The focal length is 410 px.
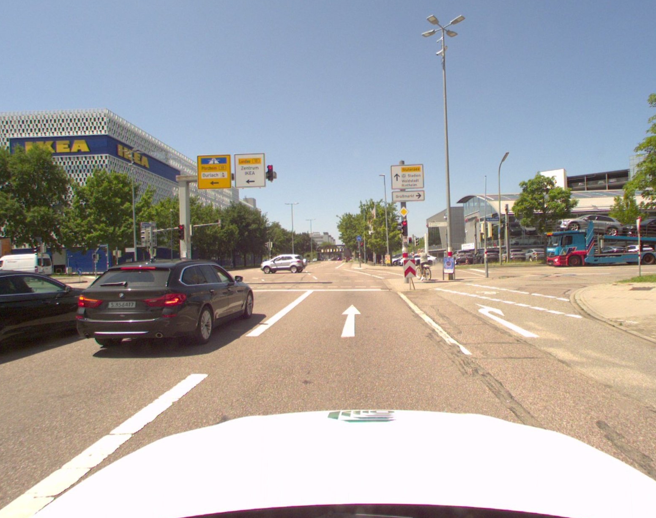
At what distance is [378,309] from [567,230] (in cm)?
2806

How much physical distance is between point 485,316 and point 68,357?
8633 millimetres

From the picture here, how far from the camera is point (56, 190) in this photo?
63.2m

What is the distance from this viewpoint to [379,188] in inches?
828

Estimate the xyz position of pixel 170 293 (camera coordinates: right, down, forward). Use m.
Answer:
(-2.38, 0.53, 6.47)

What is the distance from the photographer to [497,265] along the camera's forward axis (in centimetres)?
3562

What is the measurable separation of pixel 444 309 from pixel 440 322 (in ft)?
6.98

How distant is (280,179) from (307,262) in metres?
15.4

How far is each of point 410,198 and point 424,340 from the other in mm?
14545

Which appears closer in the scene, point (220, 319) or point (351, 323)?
point (220, 319)

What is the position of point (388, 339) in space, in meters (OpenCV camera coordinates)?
(1.13, 1.46, 7.46)

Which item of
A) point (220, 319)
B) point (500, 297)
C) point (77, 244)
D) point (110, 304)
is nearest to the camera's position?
point (110, 304)

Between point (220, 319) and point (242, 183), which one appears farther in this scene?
point (242, 183)

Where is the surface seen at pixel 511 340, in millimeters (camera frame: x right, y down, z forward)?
(3367, 1470, 7258)

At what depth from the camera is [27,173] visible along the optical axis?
197ft

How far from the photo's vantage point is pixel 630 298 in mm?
12141

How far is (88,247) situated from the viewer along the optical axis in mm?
61754

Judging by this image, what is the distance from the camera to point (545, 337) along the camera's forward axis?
743 centimetres

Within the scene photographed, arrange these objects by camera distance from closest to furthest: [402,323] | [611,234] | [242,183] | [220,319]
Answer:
1. [220,319]
2. [402,323]
3. [242,183]
4. [611,234]

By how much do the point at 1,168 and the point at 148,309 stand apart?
71.4m

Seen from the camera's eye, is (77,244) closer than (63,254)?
Yes

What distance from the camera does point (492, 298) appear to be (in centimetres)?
1374

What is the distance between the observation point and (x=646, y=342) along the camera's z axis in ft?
22.5
